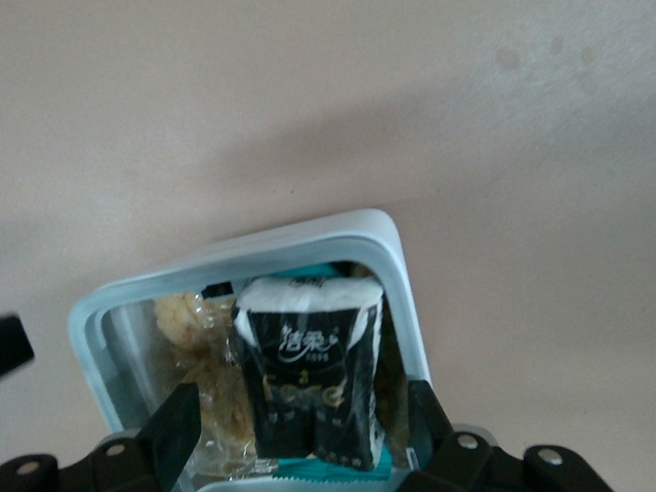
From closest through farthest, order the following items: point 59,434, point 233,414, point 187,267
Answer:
point 187,267, point 233,414, point 59,434

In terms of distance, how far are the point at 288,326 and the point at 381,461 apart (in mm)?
85

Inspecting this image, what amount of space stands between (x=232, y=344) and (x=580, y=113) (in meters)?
0.231

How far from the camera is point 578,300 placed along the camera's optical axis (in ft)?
0.828

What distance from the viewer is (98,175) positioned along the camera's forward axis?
0.944 feet

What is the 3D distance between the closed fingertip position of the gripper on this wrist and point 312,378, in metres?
0.034

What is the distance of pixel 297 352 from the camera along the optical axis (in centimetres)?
13.4

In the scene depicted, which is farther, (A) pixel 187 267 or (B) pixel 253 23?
(B) pixel 253 23

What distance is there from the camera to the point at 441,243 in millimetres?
258

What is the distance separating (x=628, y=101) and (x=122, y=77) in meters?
0.317

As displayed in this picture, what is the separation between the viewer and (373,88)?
24.4 cm

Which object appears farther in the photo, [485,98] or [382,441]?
[485,98]

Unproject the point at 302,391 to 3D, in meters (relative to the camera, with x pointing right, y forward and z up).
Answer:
(-0.010, 0.136, -0.049)

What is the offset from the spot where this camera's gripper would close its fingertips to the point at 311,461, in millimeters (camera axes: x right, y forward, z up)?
(2, 22, -41)

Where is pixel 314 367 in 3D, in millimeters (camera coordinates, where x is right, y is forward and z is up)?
(-6, 133, -40)

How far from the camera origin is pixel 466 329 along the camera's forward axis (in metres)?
0.269

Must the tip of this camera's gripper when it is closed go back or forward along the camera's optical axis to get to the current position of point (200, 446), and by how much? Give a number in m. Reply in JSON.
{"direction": "forward", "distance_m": 0.028}

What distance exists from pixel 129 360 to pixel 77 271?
15.9cm

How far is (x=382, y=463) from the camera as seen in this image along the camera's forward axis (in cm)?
17.2

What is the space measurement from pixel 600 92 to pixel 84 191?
347 millimetres

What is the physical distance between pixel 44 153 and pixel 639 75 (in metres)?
0.392

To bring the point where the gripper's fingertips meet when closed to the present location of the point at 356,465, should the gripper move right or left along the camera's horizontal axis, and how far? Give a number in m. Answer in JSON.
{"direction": "right", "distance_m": 0.020}

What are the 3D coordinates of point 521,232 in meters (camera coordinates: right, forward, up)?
(0.120, 0.249, 0.010)

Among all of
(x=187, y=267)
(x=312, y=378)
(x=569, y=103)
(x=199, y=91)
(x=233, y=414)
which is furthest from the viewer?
(x=199, y=91)

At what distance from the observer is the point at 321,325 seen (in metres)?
0.131

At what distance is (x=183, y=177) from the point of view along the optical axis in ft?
0.908
